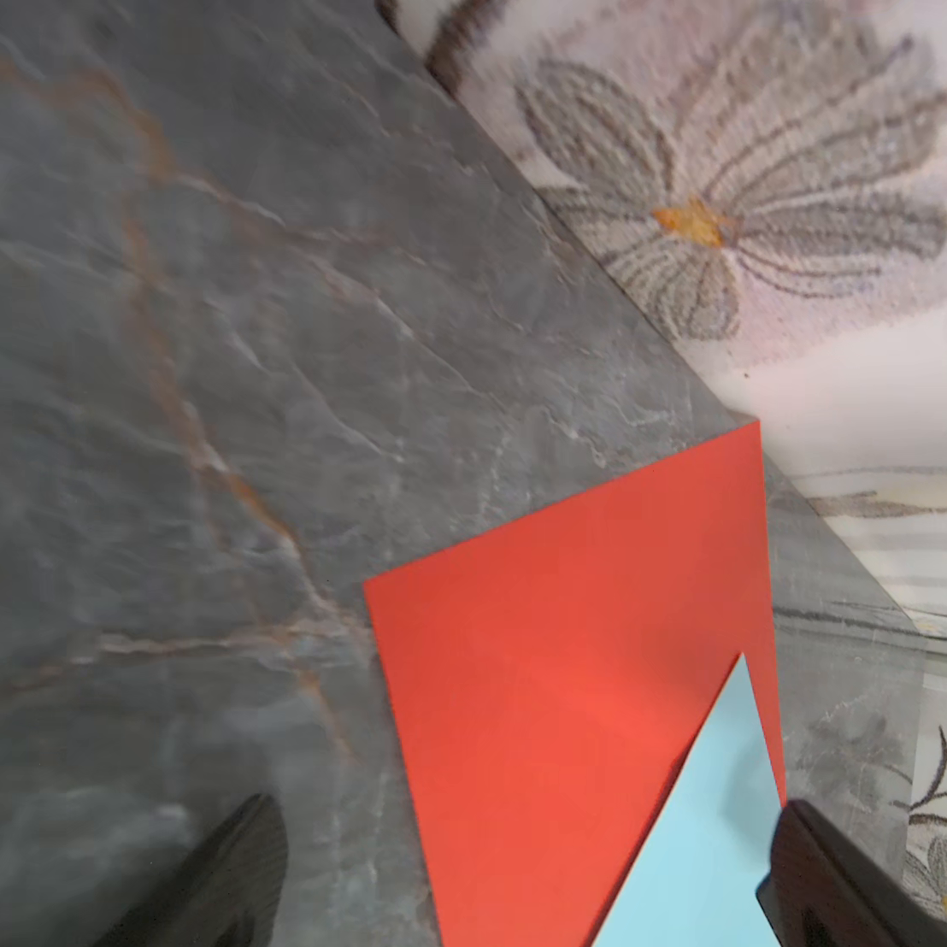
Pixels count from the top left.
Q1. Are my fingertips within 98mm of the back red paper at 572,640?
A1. Yes

